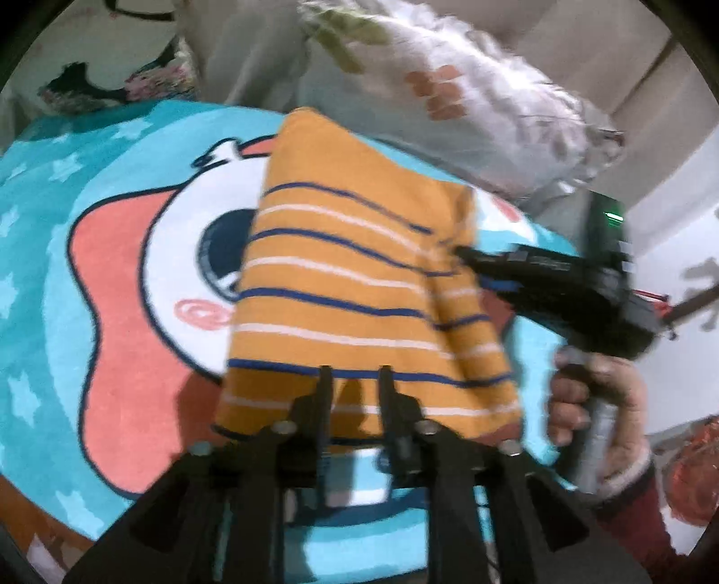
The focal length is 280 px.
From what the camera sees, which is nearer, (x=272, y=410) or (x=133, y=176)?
(x=272, y=410)

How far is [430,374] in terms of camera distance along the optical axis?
7.28 inches

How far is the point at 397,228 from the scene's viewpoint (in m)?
0.216

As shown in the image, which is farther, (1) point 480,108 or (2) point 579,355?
(1) point 480,108

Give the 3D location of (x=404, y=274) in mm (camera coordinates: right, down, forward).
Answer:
(36, -20, 205)

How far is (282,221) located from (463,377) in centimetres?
17.2

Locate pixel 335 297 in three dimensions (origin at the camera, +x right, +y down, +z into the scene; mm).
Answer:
(-13, -3, 174)

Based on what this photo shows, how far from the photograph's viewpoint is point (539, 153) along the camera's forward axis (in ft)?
0.987

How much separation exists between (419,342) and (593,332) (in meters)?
0.138

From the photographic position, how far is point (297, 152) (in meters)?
0.209

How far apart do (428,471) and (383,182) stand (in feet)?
0.737

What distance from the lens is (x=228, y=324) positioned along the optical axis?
0.196m

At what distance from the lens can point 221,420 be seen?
5.38 inches

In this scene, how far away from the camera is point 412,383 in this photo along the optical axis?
7.04 inches

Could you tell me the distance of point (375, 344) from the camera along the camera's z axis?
0.177 metres

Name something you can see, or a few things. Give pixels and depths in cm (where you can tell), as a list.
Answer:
- floral pillow (472, 103): 25.2 cm
- orange striped garment (355, 288): 18.2 cm
- turquoise cartoon blanket (113, 279)

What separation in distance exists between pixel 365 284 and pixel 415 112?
25.1 cm

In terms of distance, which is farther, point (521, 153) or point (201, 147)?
point (521, 153)
